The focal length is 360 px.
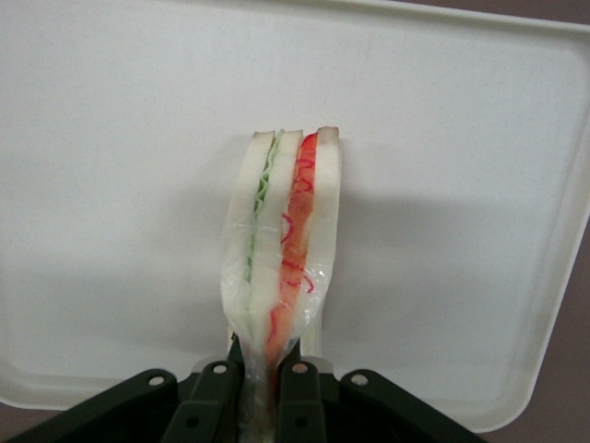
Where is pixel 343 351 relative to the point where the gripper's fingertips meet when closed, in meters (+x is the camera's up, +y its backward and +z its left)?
(-0.034, -0.085, -0.044)

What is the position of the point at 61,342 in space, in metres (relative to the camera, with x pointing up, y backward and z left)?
(-0.079, -0.240, 0.159)

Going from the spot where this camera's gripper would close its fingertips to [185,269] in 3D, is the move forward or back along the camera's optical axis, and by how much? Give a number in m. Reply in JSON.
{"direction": "forward", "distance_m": 0.065}

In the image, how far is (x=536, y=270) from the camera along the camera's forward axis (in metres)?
0.237

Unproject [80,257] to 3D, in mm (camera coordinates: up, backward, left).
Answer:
(-19, -224, 137)

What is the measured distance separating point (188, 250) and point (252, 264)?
4.24 inches

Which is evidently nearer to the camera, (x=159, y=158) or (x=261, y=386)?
(x=261, y=386)

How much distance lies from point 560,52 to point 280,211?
0.191m

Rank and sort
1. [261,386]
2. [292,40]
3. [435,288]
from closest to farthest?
[261,386] < [292,40] < [435,288]

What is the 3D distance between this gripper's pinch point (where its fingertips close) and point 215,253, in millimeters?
83

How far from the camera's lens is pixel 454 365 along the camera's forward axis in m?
0.254

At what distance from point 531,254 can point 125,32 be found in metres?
0.279

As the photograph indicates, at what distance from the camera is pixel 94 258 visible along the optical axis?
22.5 centimetres

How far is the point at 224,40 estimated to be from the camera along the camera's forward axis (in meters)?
0.195

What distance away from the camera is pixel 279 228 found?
0.451 ft

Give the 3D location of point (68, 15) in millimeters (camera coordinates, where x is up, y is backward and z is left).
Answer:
(112, -189, 122)

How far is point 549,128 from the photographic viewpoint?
0.213m

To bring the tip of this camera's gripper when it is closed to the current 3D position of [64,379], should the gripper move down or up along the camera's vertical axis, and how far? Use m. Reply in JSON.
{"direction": "down", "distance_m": 0.054}

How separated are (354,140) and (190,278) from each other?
134mm

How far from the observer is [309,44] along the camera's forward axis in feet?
0.647

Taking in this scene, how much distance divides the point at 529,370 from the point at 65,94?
0.350 metres

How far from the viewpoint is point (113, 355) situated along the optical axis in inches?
9.59

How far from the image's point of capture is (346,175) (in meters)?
0.216

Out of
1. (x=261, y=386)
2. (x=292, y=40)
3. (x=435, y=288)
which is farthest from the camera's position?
(x=435, y=288)

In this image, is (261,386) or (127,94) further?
(127,94)

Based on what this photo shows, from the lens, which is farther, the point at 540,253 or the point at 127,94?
the point at 540,253

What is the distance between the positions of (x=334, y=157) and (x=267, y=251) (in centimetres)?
5.6
